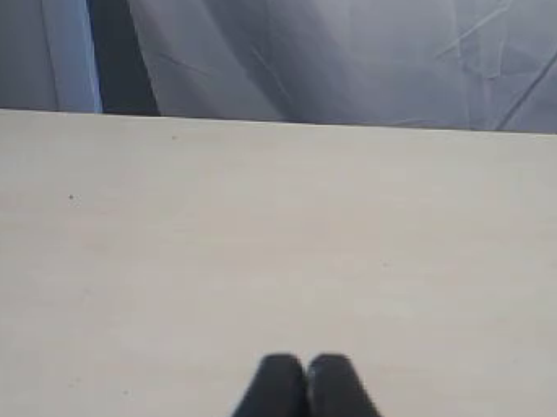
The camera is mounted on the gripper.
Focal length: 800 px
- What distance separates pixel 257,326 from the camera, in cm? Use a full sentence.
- The z-distance from the camera to pixel 257,326 is 45 centimetres.
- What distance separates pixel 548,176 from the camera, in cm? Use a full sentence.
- The z-distance from the camera to pixel 548,176 is 61 centimetres.
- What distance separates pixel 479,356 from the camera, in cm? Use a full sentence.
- The z-distance from the camera to pixel 479,356 is 43 centimetres.
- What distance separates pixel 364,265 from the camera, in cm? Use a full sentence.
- The z-distance from the camera to pixel 364,265 is 50 centimetres.
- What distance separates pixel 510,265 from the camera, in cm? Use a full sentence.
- The z-distance from the camera to pixel 510,265 is 50 centimetres.
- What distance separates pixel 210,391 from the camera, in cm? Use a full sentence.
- The z-distance from the camera to pixel 210,391 is 41 centimetres.
